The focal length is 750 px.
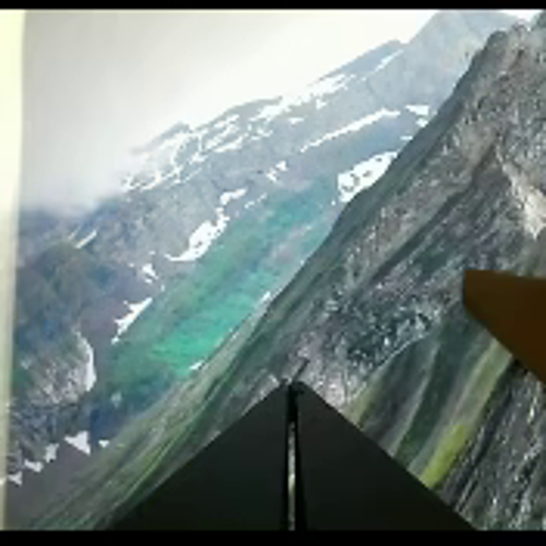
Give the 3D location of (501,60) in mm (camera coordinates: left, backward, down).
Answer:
(-181, -594, -169)

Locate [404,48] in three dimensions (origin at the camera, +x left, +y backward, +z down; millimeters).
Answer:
(-114, -646, -194)

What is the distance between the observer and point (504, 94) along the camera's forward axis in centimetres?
57.9

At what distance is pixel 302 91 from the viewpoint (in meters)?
0.670

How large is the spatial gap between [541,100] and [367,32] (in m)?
0.176

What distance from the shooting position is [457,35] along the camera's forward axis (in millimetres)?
632

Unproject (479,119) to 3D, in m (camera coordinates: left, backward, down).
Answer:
(-0.159, -0.578, -0.119)

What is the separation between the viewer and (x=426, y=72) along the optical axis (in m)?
0.630

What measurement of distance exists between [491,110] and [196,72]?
0.952 ft

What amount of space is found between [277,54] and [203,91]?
3.10 inches

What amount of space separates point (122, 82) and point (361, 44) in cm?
24.6

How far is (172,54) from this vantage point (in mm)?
742

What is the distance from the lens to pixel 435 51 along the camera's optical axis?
0.634 metres

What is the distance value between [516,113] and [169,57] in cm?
34.8

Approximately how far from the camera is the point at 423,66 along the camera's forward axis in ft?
2.076

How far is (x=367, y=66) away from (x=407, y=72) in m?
0.038

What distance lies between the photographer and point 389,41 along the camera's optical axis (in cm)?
65.4

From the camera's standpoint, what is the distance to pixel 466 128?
579 millimetres
